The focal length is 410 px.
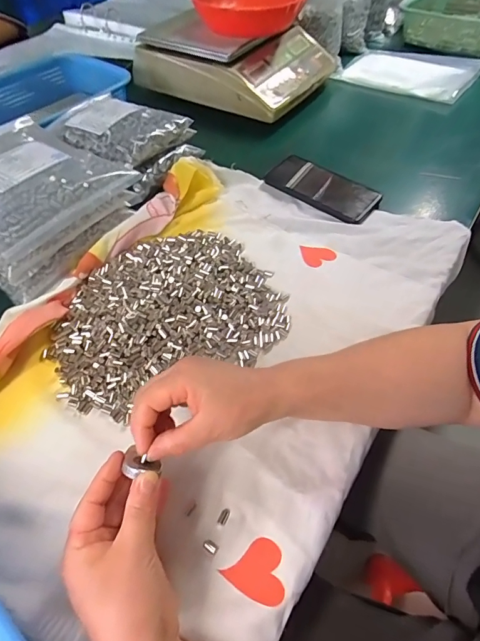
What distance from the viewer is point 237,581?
0.985 feet

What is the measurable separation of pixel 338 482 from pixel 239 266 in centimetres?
27.2

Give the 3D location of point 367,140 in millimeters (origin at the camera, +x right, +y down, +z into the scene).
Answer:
(230, -327, 750)

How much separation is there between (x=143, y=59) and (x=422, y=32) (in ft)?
2.02

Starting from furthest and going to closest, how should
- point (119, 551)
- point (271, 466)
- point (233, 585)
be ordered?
point (271, 466) → point (233, 585) → point (119, 551)

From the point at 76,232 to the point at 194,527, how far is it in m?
0.35

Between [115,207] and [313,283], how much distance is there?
10.49 inches

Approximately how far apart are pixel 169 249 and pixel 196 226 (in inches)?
2.60

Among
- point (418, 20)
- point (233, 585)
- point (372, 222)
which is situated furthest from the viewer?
point (418, 20)

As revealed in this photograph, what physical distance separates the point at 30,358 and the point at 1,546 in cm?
18.4

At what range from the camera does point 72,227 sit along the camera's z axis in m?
0.47

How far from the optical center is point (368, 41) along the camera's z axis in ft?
3.18

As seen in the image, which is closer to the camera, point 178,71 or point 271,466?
point 271,466

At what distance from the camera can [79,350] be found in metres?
0.42

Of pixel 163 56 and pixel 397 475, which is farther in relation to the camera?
pixel 163 56

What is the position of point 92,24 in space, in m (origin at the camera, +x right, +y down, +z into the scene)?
(-0.369, -0.735, 1.011)

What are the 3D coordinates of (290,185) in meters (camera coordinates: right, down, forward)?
(0.075, -0.205, 0.625)

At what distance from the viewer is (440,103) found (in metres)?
0.77

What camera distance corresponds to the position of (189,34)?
2.458ft

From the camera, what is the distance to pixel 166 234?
554 millimetres

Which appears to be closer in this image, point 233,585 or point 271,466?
point 233,585

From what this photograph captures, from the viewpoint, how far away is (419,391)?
34.9 cm

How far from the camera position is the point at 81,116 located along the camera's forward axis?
1.834 feet
